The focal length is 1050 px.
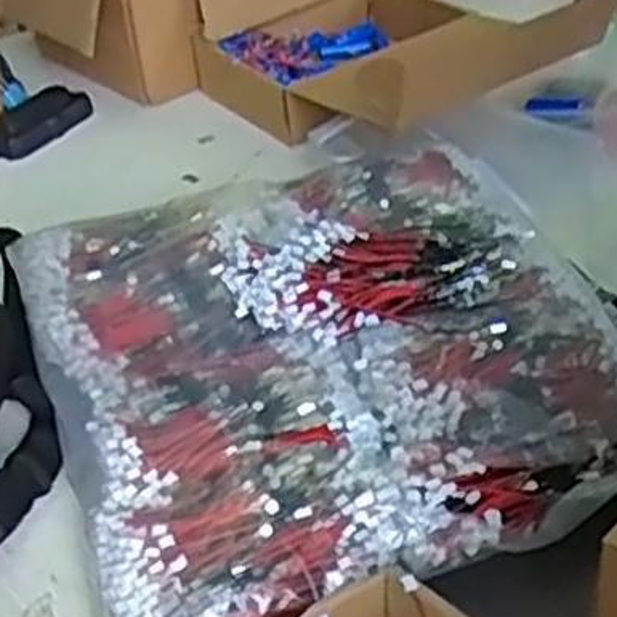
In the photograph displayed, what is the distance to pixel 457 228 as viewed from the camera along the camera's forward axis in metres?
0.678

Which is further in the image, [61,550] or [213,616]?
[61,550]

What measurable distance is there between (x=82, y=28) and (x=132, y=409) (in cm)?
49.2

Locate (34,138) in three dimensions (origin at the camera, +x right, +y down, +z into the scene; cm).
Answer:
(-24.4, -15.1, 95.0)

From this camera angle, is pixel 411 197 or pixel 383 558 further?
pixel 411 197

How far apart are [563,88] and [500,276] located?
1.078 feet

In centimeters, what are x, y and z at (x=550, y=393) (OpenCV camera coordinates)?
(13.1, 4.6, 56.3)

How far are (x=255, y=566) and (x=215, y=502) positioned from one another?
0.040m

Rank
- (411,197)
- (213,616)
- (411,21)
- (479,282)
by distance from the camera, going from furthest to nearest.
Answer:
1. (411,21)
2. (411,197)
3. (479,282)
4. (213,616)

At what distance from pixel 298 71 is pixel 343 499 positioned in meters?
0.503

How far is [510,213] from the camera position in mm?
708

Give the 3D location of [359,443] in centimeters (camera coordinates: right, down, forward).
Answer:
(2.6, 6.8, 53.3)

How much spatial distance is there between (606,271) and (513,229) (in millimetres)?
72

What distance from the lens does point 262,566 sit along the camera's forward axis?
485 mm

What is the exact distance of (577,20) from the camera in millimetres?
795

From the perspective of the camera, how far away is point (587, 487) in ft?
1.699

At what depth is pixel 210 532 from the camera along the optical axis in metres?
0.494

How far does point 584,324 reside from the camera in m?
0.605

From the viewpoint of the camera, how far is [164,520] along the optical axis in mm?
502

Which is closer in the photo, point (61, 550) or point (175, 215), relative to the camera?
point (61, 550)

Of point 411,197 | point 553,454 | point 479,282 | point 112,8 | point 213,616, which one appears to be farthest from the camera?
point 112,8

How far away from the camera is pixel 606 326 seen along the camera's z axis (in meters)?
0.603

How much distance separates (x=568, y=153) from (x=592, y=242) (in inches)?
3.95
